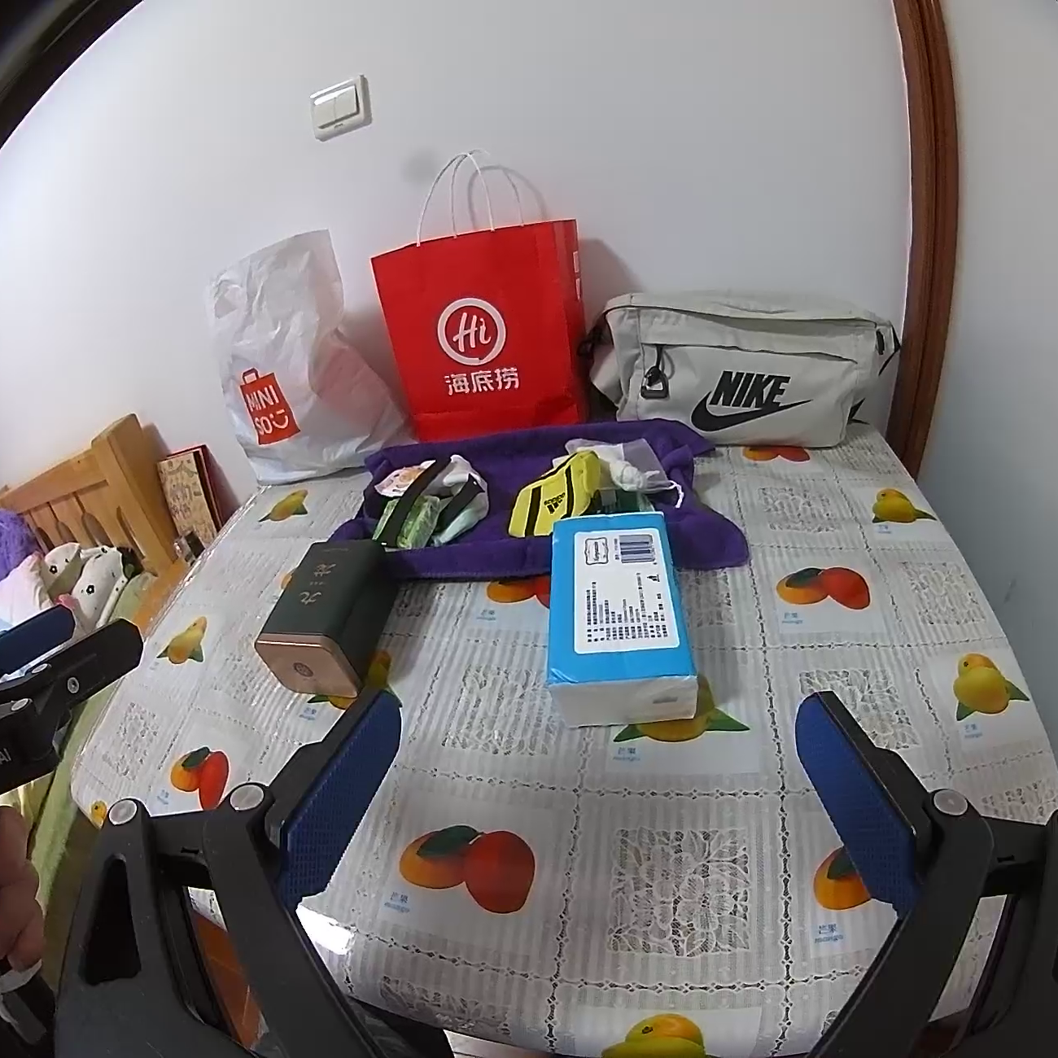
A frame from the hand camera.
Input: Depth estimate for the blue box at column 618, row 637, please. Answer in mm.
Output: 304 mm
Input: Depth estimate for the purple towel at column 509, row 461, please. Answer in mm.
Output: 580 mm
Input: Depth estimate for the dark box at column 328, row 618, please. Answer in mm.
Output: 326 mm
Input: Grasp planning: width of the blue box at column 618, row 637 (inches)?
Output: 3.3 in
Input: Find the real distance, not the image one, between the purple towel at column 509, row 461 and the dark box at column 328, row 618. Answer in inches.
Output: 12.3 in
